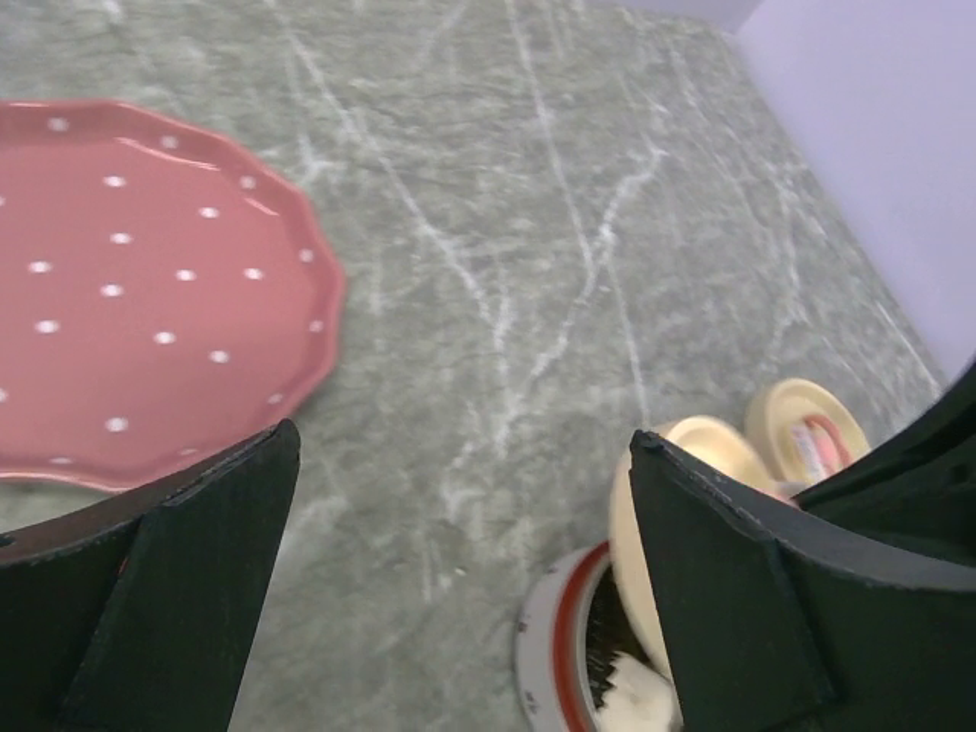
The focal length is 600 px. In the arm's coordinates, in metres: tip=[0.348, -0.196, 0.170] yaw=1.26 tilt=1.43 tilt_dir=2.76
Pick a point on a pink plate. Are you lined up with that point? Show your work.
Pink plate: at (174, 282)
Spot straight below the gripper: (323, 562)
Error right in the picture ≈ -0.093 m
Error up in the picture ≈ 0.117 m
Picture right, in the arm's axes = (cos(yaw), sin(yaw)) = (cos(1.26), sin(1.26)) = (0.306, 0.952)
Picture up, in the arm's axes = (-sin(yaw), cos(yaw)) = (-0.952, 0.306)
Move = error right × picture right + error up × picture up = -0.093 × (0.306, 0.952) + 0.117 × (-0.952, 0.306) = (-0.140, -0.053) m
New position = tip + move = (0.348, -0.196) + (-0.140, -0.053) = (0.208, -0.249) m
Length of the move = √((-0.140)² + (-0.053)²) = 0.150 m
Lined up (within 0.02 m)? 0.150 ≥ 0.02, so no
